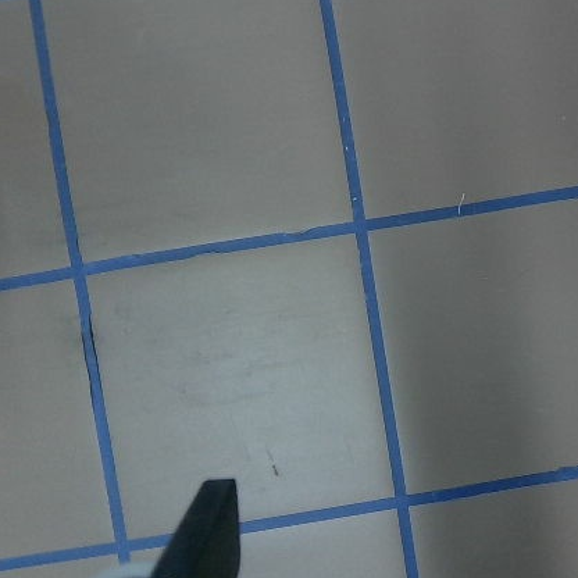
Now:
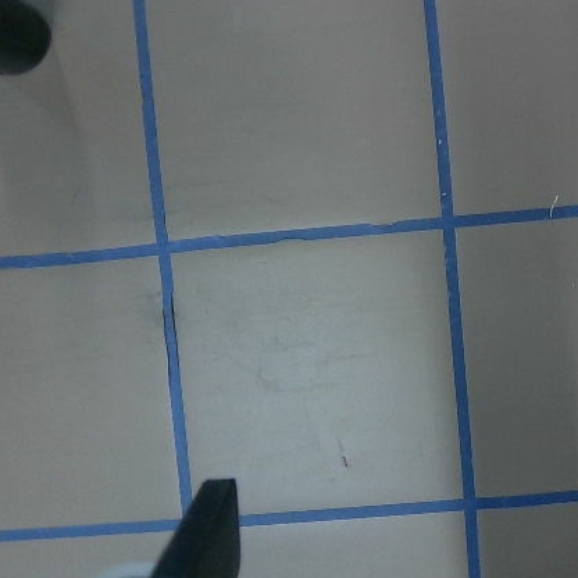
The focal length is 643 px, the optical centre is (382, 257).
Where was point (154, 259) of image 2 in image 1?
[70, 282]
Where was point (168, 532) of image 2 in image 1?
[101, 557]
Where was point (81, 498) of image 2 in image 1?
[9, 530]
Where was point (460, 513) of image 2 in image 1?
[393, 511]
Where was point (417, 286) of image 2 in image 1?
[335, 291]
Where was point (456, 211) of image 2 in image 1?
[367, 215]
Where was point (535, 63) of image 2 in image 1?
[433, 67]
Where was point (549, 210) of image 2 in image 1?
[457, 208]
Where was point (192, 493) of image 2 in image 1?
[123, 516]
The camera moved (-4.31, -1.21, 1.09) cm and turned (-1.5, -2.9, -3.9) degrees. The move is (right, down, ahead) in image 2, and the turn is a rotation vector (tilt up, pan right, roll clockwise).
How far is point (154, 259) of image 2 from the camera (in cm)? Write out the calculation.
Match in image 1: (70, 282)
Lens distortion: small
With the camera's turn undone = (70, 282) rotated by (1.5, 2.9, 3.9) degrees = (109, 245)
Parallax in x = 109 - 154 = -45 px
Pixels from centre = 109 - 382 = -273 px
Depth = (focal length × move right - pixels from centre × move ahead) / parallax = (643 × (-4.31) - (-273) × 1.09) / (-45) = (-2771.33 - (-297.57)) / (-45) = -2473.76 / (-45) = 55.0 cm
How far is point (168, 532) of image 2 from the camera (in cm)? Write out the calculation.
Match in image 1: (101, 557)
Lens distortion: small
With the camera's turn undone = (101, 557) rotated by (1.5, 2.9, 3.9) degrees = (123, 513)
Parallax in x = 123 - 168 = -45 px
Pixels from centre = 123 - 382 = -259 px
Depth = (focal length × move right - pixels from centre × move ahead) / parallax = (643 × (-4.31) - (-259) × 1.09) / (-45) = (-2771.33 - (-282.31)) / (-45) = -2489.02 / (-45) = 55.3 cm
